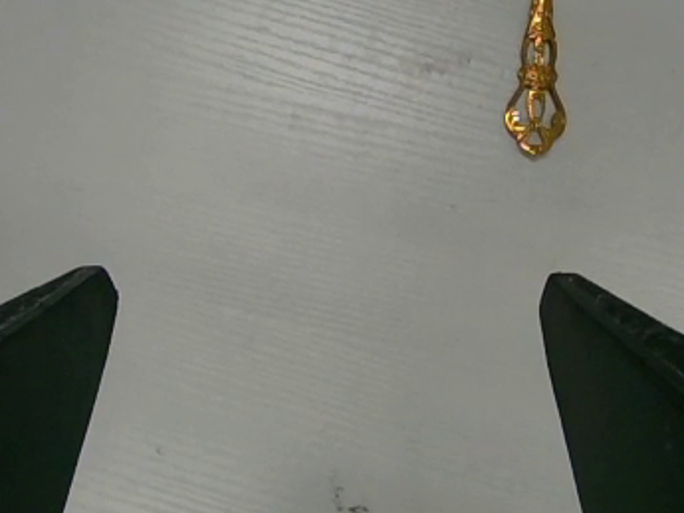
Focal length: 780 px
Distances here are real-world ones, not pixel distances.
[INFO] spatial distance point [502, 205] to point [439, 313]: 0.052 metres.
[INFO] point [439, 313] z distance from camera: 0.321 metres.
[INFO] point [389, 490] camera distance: 0.319 metres.
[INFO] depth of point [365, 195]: 0.322 metres.
